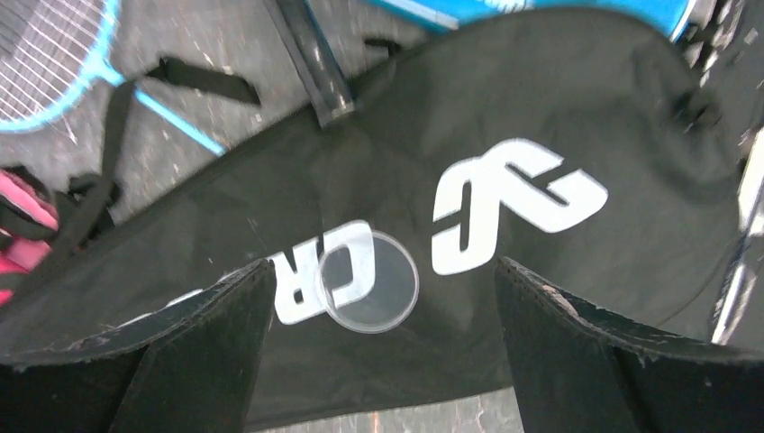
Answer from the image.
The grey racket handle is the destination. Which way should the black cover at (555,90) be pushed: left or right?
Left
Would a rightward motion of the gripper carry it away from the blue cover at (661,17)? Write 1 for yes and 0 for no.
0
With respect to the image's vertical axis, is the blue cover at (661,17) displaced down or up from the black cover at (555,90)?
Up
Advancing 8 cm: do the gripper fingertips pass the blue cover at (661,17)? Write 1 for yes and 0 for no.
0
